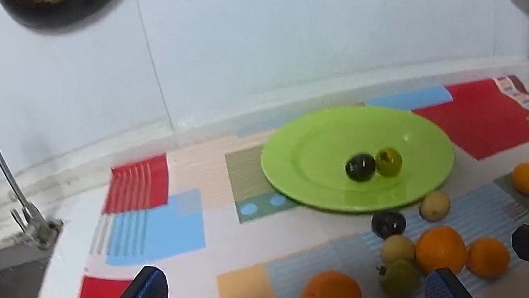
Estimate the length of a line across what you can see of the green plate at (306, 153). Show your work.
Physical size ≈ 21.4 cm
Opposite edges: (261, 159), (454, 159)
Size in pixels = 454 - 261 = 193 px
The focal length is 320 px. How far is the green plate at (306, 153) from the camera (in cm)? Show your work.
Depth = focal length × physical size / size in pixels = 320 × 21.4 / 193 = 35.5 cm
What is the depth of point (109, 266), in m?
0.26
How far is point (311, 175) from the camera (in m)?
0.34
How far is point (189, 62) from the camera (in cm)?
37.6
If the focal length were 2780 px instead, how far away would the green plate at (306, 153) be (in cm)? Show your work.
Depth = focal length × physical size / size in pixels = 2780 × 21.4 / 193 = 308.2 cm
